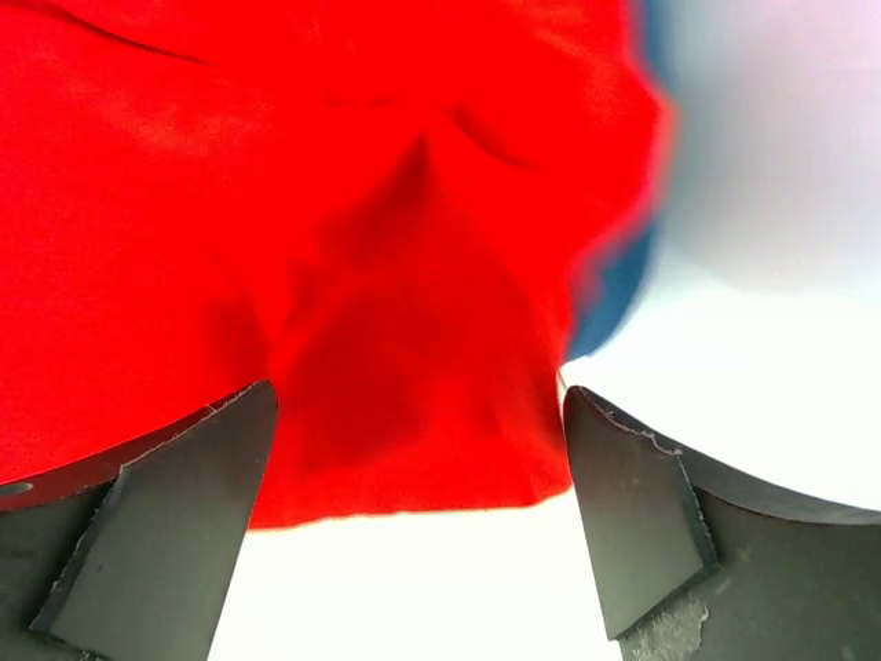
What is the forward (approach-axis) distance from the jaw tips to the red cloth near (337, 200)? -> The approach-axis offset between the TCP and the red cloth near (337, 200) is 7.2 centimeters.
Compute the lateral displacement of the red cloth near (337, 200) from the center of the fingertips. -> Seen from the wrist camera, the red cloth near (337, 200) is offset from the fingertips by 3.0 centimeters left.
